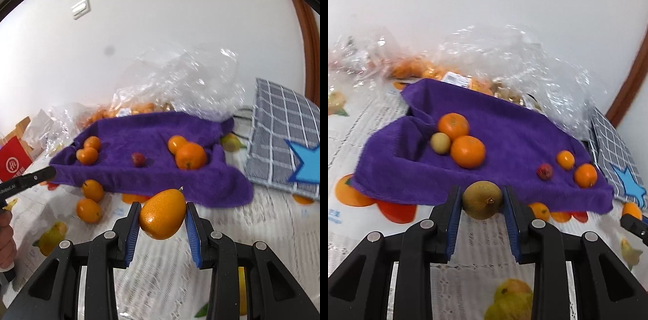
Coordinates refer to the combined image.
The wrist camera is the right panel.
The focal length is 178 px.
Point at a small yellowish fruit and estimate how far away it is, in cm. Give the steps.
Position in the image: (440, 142)
Opposite edges: (440, 132), (440, 154)
Apparent span = 154 - 132 = 22 px
Real span ≈ 2.6 cm
Depth = focal length × real span / apparent span = 178 × 2.6 / 22 = 21.0 cm
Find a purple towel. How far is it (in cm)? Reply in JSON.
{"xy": [514, 129], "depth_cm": 33.1}
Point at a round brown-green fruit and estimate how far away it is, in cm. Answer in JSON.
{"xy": [482, 201], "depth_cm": 10.5}
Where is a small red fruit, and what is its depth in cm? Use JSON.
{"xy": [544, 172], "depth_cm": 24.0}
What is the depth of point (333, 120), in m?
0.18
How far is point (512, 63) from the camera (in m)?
0.41
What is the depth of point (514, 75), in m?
0.41
